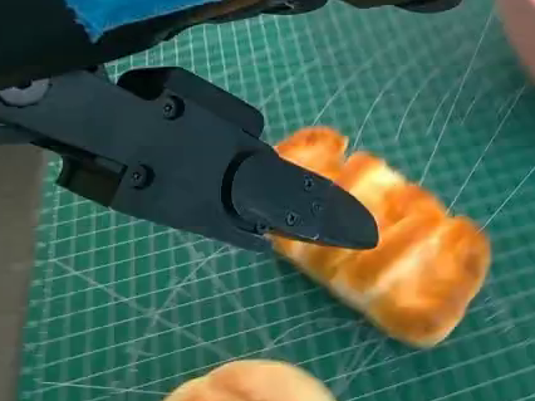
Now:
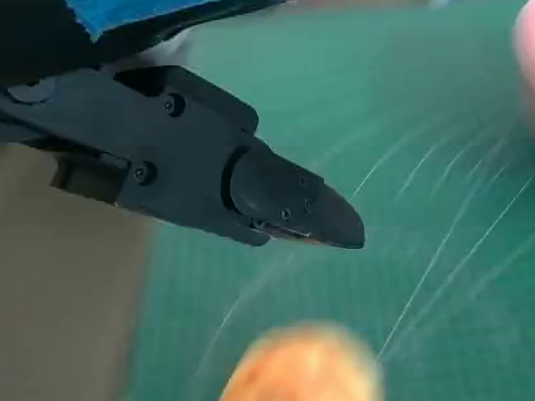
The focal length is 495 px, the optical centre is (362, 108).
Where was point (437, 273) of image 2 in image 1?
hidden
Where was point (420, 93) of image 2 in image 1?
[369, 12]
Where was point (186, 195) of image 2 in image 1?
on the gripper
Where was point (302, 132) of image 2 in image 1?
[223, 75]
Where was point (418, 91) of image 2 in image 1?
[368, 9]
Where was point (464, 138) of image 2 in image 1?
[427, 65]
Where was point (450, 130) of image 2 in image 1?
[409, 55]
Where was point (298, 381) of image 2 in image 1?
out of view
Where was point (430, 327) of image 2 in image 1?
hidden
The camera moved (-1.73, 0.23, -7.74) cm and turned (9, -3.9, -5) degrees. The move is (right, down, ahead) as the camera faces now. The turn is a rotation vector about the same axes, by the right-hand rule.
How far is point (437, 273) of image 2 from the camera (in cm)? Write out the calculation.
In image 1: hidden, so can't triangulate
Estimated depth ≈ 30.6 cm
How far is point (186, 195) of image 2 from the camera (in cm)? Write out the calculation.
In image 1: it moves with the camera, so can't triangulate
Estimated depth ≈ 8.6 cm
